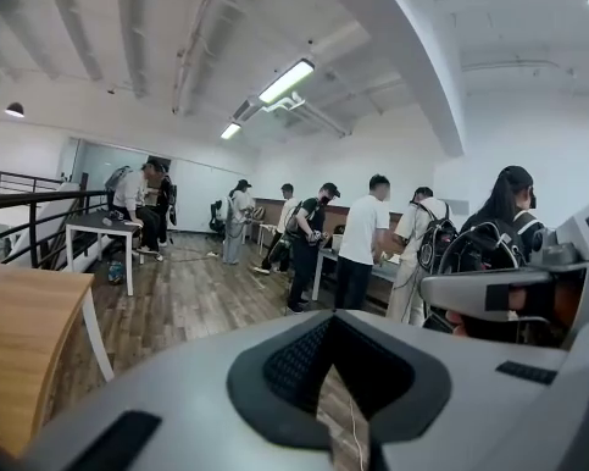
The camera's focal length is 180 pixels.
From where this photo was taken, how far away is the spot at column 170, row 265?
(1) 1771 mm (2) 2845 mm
(2) 2845 mm
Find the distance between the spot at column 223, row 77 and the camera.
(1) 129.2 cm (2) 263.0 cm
(2) 263.0 cm
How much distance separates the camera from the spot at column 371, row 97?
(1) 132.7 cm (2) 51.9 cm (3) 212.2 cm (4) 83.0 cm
(3) 212.2 cm
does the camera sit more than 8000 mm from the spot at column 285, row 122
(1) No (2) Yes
(1) No
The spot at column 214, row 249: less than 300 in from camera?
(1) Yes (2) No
(1) Yes
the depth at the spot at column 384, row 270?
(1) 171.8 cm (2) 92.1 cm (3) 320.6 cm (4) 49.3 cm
(1) 171.8 cm
